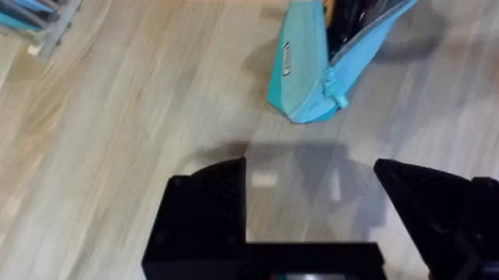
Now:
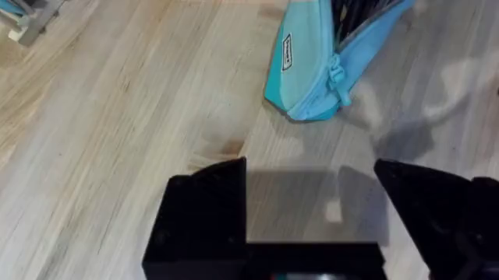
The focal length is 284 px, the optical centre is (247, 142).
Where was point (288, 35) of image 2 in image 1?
[287, 42]
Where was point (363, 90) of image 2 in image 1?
[362, 90]
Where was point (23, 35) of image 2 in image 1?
[41, 49]
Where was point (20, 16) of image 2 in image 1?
[37, 32]
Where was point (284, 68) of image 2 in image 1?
[285, 74]
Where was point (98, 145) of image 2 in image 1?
[116, 151]
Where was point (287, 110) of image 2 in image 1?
[288, 114]
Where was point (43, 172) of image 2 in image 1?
[69, 176]
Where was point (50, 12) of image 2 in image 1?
[63, 25]
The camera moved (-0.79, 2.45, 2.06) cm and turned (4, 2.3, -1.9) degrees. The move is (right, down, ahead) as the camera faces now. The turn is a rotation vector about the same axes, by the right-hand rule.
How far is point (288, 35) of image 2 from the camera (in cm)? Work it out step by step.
In image 1: (287, 42)
Lens distortion: small
Without the rotation = (287, 42) rotated by (-4, -2.3, 1.9) degrees = (278, 65)
Shift in y = 65 - 35 = 30 px
Pixels from centre = 65 - 142 = -77 px
Depth = (focal length * move down - pixels from centre * move ahead) / shift = (284 * 2.45 - (-77) * 2.06) / 30 = (695.8 - (-158.62)) / 30 = 854.42 / 30 = 28.5 cm
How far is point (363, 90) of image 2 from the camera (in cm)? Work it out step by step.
In image 1: (362, 90)
Lens distortion: small
Without the rotation = (362, 90) rotated by (-4, -2.3, 1.9) degrees = (349, 114)
Shift in y = 114 - 90 = 24 px
Pixels from centre = 114 - 142 = -28 px
Depth = (focal length * move down - pixels from centre * move ahead) / shift = (284 * 2.45 - (-28) * 2.06) / 24 = (695.8 - (-57.68)) / 24 = 753.48 / 24 = 31.4 cm
